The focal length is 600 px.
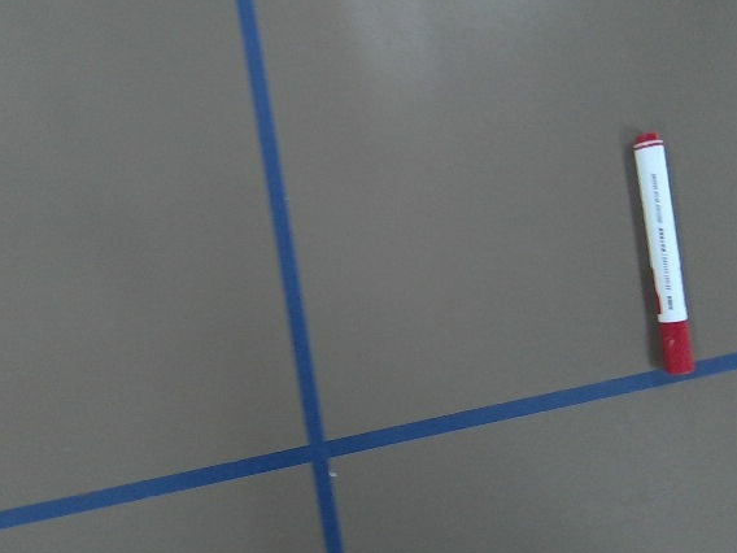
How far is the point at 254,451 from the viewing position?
0.322m

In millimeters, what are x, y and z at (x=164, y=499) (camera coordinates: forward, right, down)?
(318, -109, 119)

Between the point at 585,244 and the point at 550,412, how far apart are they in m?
0.095

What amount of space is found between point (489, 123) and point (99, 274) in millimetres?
223

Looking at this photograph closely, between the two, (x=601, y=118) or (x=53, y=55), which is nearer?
(x=53, y=55)

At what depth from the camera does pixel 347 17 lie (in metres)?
0.321

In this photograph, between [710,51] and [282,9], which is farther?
[710,51]

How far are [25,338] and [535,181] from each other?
0.931 ft

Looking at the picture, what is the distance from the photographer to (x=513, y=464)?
1.098ft

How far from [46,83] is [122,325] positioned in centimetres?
13.1

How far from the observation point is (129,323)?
31.4 centimetres

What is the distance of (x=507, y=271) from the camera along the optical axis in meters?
0.332

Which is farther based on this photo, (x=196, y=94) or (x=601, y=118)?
(x=601, y=118)

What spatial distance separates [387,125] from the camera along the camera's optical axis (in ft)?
1.062

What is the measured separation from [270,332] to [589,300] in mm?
176

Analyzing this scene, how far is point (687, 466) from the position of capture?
0.345 meters

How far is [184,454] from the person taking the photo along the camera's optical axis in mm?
318

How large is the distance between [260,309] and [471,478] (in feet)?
0.487

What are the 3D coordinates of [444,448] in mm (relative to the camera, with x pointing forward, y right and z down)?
(331, 42, 94)

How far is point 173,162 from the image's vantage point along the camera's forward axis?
1.030 ft

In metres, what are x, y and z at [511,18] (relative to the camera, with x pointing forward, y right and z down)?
(0.329, 0.077, -0.139)
